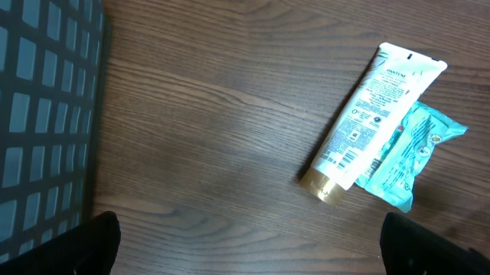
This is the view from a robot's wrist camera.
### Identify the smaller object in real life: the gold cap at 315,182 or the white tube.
gold cap

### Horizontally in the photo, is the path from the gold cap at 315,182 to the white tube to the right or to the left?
right

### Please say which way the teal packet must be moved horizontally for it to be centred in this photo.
left

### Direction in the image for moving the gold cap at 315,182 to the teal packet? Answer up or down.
up

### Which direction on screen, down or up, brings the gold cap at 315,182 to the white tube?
up

